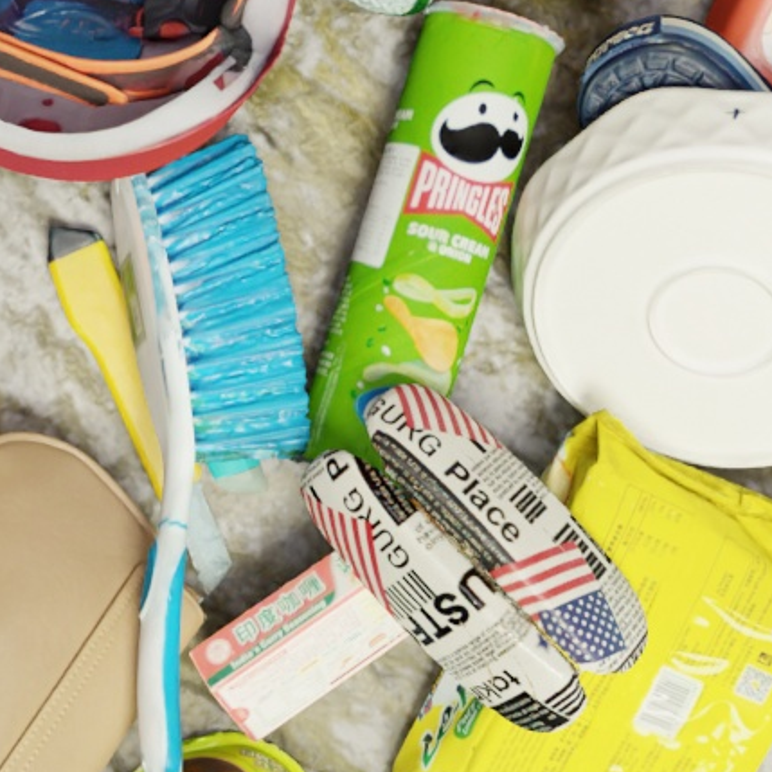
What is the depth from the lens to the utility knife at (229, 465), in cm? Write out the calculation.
Opposite edges: (166, 168), (237, 490)
Physical span parallel to the image plane ≈ 16.7 cm
Apparent span = √((237 - 166)² + (490 - 168)²) = 330 px
Focal length ≈ 1650 px
Distance = focal length · physical span / apparent span = 1650 · 16.7 / 330 = 83.5 cm
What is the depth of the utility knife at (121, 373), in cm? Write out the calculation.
Opposite edges: (65, 224), (207, 592)
Physical span parallel to the image plane ≈ 19.9 cm
Apparent span = √((207 - 65)² + (592 - 224)²) = 394 px
Distance = focal length · physical span / apparent span = 1650 · 19.9 / 394 = 83.3 cm
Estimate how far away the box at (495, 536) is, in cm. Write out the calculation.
Opposite edges: (364, 396), (622, 672)
Physical span parallel to the image plane ≈ 17.2 cm
Apparent span = √((622 - 364)² + (672 - 396)²) = 378 px
Distance = focal length · physical span / apparent span = 1650 · 17.2 / 378 = 75.1 cm
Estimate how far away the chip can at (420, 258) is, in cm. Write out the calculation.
Opposite edges: (498, 8), (352, 453)
Physical span parallel to the image plane ≈ 23.1 cm
Apparent span = √((498 - 352)² + (453 - 8)²) = 468 px
Distance = focal length · physical span / apparent span = 1650 · 23.1 / 468 = 81.4 cm
